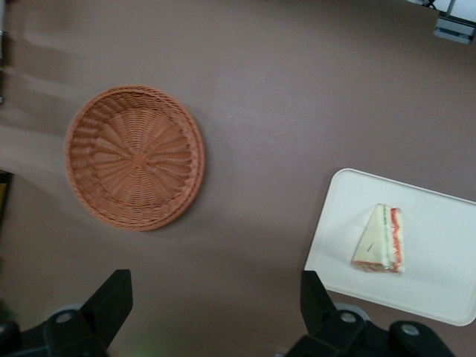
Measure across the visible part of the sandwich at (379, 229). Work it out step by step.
Real size ≈ 14.0 cm
Endpoints: (377, 271), (381, 204)
Apparent size = sqrt((381 - 377)^2 + (271 - 204)^2) = 67 px
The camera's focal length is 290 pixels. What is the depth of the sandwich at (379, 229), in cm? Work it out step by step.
Depth = focal length * real size / apparent size = 290 * 14.0 / 67 = 60.6 cm
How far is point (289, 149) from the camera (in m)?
0.612
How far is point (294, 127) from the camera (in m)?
0.607
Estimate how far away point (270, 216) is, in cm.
62.7
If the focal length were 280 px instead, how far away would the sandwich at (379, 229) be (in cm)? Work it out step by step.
Depth = focal length * real size / apparent size = 280 * 14.0 / 67 = 58.5 cm
